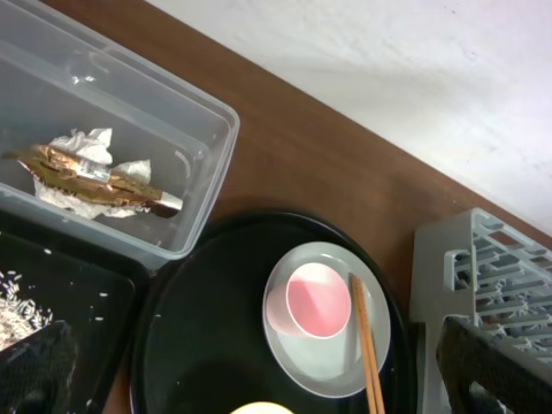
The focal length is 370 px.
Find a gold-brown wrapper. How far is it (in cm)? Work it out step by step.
Pixel: (67, 173)
Opposite edges: (86, 200), (99, 164)
Apparent size = √((99 - 86)² + (200 - 164)²) = 38 px
True size ≈ 3.8 cm
Distance from the camera = focal length × true size / apparent size = 370 × 3.8 / 38 = 37.0 cm
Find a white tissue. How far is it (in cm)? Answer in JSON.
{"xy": [87, 145], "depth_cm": 38.2}
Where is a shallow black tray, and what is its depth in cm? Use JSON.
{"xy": [207, 369], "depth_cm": 40.6}
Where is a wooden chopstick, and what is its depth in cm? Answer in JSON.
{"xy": [368, 354], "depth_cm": 46.7}
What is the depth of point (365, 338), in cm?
47.8
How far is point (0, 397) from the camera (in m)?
0.068
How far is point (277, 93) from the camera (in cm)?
60.2
